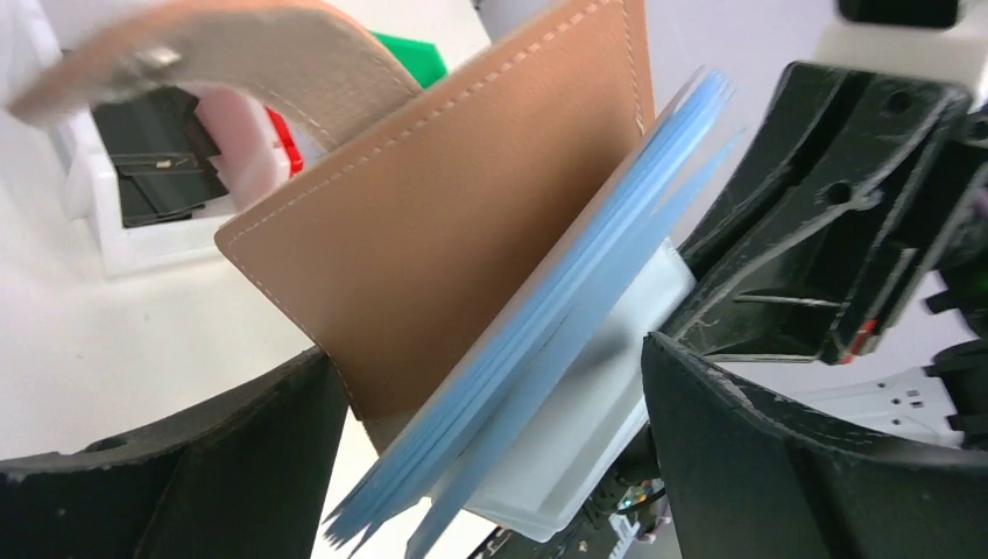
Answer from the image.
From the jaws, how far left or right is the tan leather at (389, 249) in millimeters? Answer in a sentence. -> It comes to 23 mm to the left.
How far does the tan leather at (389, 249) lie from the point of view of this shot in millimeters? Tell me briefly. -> Close to 110 mm.
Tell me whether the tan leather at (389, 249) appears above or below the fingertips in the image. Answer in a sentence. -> The tan leather at (389, 249) appears above the fingertips in the image.
